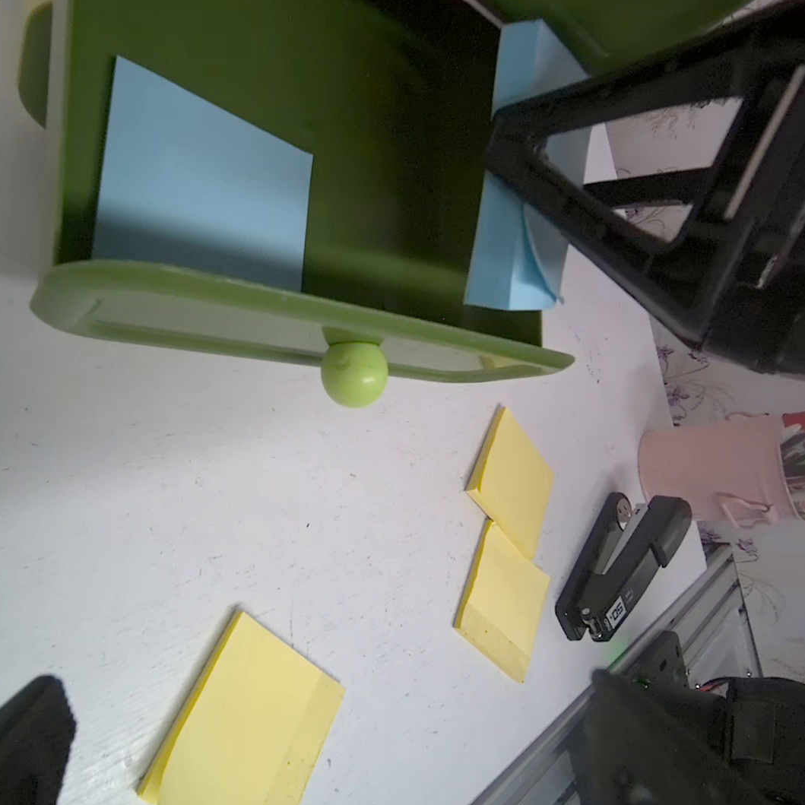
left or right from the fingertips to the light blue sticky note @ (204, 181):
left
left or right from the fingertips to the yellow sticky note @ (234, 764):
left
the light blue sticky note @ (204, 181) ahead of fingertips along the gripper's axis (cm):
13.0
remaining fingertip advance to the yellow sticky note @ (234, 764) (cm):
7.6
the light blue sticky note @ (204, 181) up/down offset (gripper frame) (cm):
7.5 up
